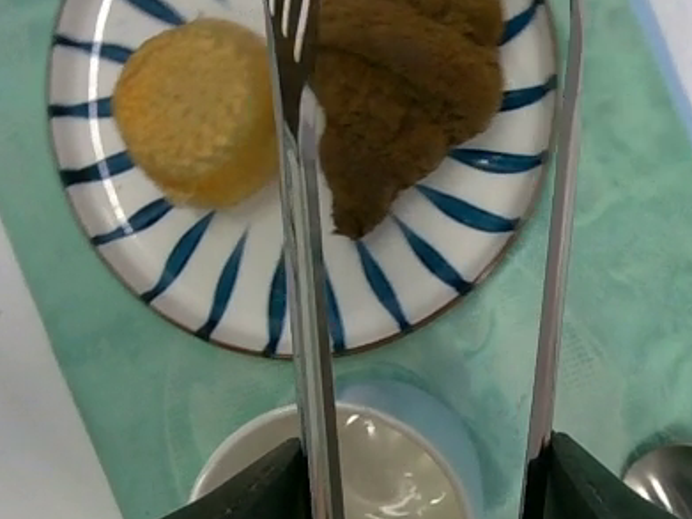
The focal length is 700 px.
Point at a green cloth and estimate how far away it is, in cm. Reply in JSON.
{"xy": [675, 355], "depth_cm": 26.9}
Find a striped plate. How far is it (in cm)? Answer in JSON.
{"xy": [207, 270], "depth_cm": 28.4}
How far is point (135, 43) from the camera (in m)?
0.28
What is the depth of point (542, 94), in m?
0.26
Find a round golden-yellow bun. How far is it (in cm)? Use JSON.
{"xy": [195, 121], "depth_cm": 24.3}
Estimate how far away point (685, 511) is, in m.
0.26
